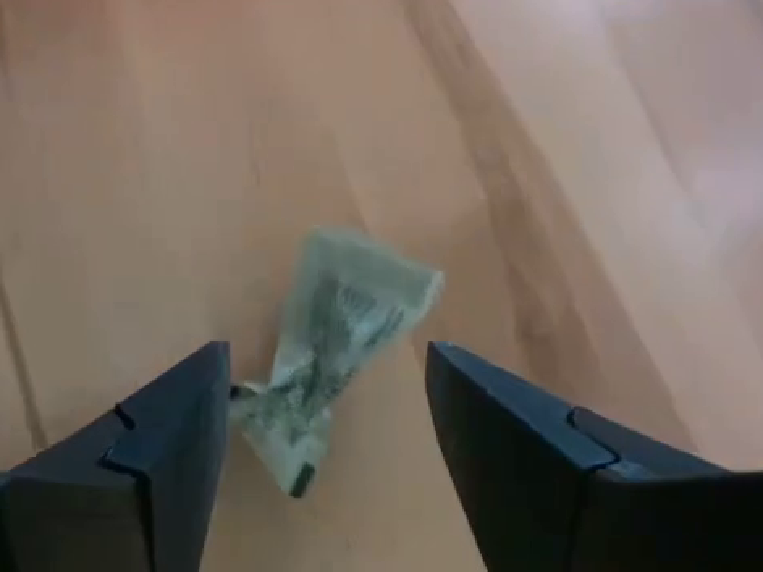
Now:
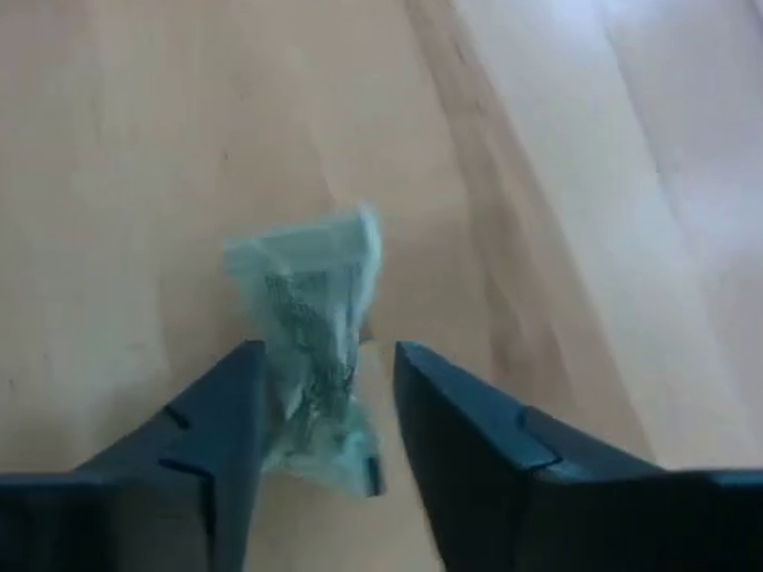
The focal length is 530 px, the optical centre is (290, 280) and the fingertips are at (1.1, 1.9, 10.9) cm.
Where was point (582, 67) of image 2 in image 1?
[584, 63]
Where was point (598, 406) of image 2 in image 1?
[626, 379]
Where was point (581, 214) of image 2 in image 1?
[595, 202]
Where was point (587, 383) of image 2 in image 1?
[613, 358]
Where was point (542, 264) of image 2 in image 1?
[560, 250]
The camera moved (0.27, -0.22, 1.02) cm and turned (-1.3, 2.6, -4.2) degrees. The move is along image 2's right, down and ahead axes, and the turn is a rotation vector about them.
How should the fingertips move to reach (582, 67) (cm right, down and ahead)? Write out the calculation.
Match in image 1: (584, 63)
Lens distortion: small
Corrected for the turn = (584, 63) rotated by (1.3, -2.6, 4.2) degrees = (571, 75)
Parallax in x = 571 - 582 = -11 px
Pixels from centre = 571 - 290 = 281 px
Depth = (focal length · move right - pixels from centre · move ahead) / parallax = (530 · 0.27 - 281 · 1.02) / (-11) = (143.1 - 286.62) / (-11) = -143.52 / (-11) = 13.0 cm
Right of the camera ≈ 7.2 cm
Down from the camera ≈ -5.4 cm
From the fingertips = (right, down, depth) - fingertips = (7.2, -5.4, 13.0) - (1.1, 1.9, 10.9) = (6.1, -7.3, 2.1) cm
Between the fingers? no
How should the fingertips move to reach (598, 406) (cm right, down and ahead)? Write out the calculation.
Match in image 1: (626, 379)
Lens distortion: small
Corrected for the turn = (626, 379) rotated by (1.3, -2.6, 4.2) degrees = (584, 387)
Parallax in y = 387 - 406 = -19 px
Pixels from centre = 387 - 280 = 107 px
Depth = (focal length · move down - pixels from centre · move ahead) / parallax = (530 · (-0.22) - 107 · 1.02) / (-19) = (-116.6 - 109.14) / (-19) = -225.74 / (-19) = 11.9 cm
Right of the camera = (x - centre x) · depth / focal length = (598 - 290) · 11.9 / 530 = 6.9 cm
Down from the camera = (y - centre y) · depth / focal length = (406 - 280) · 11.9 / 530 = 2.8 cm
From the fingertips = (right, down, depth) - fingertips = (6.9, 2.8, 11.9) - (1.1, 1.9, 10.9) = (5.8, 0.9, 1.0) cm
Between the fingers? no
